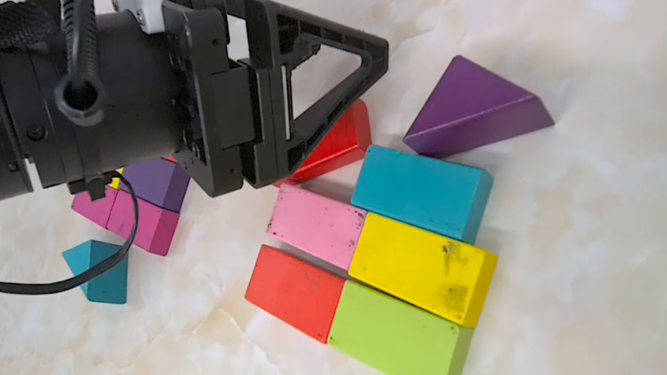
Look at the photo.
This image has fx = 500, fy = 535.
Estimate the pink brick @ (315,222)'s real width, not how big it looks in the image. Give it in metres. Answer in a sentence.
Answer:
The estimated width of the pink brick @ (315,222) is 0.028 meters.
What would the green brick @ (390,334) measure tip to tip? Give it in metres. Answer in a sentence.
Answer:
In the real world, the longest dimension of the green brick @ (390,334) is about 0.062 meters.
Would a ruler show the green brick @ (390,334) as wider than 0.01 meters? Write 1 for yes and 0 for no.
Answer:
1
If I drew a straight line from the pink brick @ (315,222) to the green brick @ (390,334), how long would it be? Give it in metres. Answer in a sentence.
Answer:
The pink brick @ (315,222) and the green brick @ (390,334) are 0.068 meters apart.
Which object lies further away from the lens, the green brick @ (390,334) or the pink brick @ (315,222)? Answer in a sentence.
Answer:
Of the green brick @ (390,334) and the pink brick @ (315,222), the camera is farther from the pink brick.
